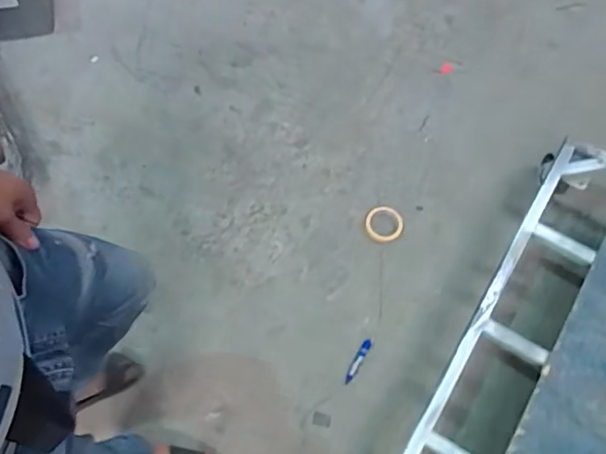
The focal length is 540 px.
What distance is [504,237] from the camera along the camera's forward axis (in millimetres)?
1529

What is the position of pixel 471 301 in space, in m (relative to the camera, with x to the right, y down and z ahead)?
(0.448, 0.198, 1.445)

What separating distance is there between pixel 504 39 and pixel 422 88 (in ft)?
1.195

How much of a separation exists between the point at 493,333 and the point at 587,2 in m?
1.376

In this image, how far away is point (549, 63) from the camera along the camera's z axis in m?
1.824

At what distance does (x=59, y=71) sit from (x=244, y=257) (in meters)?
0.942

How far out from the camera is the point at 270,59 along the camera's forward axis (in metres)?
1.821

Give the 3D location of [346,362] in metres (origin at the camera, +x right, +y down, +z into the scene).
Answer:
(0.114, 0.353, 1.405)

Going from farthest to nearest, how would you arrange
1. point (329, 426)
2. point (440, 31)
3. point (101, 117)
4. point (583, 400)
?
1. point (440, 31)
2. point (101, 117)
3. point (329, 426)
4. point (583, 400)

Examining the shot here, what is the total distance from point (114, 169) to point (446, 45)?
1.179m

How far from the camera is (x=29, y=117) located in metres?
1.719

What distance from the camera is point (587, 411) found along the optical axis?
1.185 metres

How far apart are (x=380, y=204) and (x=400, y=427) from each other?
62.2 centimetres

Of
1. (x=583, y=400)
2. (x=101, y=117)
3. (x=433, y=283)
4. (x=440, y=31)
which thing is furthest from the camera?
(x=440, y=31)

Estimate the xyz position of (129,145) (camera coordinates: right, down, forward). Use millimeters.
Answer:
(-533, -251, 1634)

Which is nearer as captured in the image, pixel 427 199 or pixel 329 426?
pixel 329 426

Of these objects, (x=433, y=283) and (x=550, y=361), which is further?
(x=433, y=283)

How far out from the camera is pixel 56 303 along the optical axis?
0.682 m

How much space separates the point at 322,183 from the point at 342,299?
1.188ft

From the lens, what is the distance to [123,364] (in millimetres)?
1351

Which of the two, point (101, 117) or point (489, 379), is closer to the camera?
point (489, 379)

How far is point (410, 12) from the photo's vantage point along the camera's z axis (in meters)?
1.909

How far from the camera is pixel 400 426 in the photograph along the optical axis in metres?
1.322
